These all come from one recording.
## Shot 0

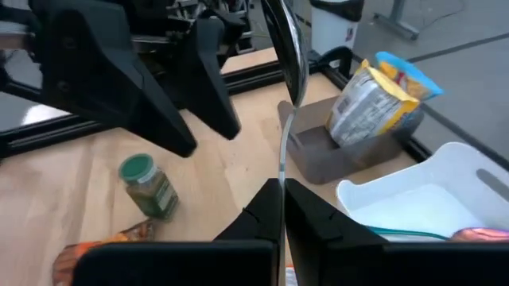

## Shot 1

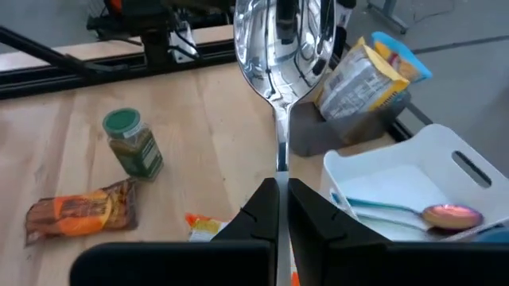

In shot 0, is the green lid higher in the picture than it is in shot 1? No
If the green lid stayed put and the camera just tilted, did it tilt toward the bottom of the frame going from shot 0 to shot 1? Yes
